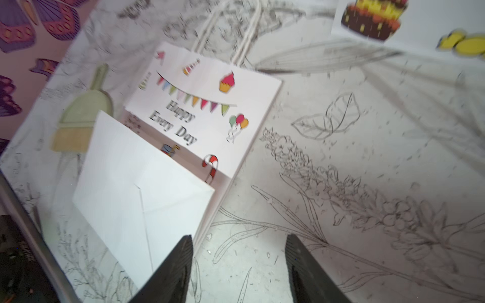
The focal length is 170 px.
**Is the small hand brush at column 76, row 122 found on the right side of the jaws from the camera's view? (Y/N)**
N

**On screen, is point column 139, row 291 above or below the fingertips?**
below

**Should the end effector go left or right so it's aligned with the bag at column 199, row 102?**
left

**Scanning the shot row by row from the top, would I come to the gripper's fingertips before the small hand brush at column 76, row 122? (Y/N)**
N

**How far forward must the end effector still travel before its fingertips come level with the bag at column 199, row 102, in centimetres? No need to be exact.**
17 centimetres

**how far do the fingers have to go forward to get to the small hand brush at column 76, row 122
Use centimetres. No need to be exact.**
22 centimetres

